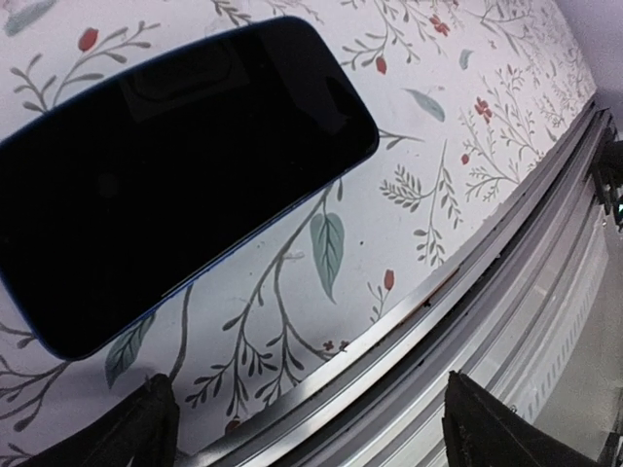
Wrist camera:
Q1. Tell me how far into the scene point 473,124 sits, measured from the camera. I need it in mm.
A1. Approximately 179 mm

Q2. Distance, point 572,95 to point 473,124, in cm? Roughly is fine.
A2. Approximately 28 cm

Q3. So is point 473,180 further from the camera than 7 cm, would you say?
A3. Yes

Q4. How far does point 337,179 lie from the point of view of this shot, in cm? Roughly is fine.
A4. Approximately 12 cm

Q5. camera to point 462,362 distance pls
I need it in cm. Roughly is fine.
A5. Approximately 16 cm

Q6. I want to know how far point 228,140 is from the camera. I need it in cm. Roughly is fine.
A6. Approximately 11 cm

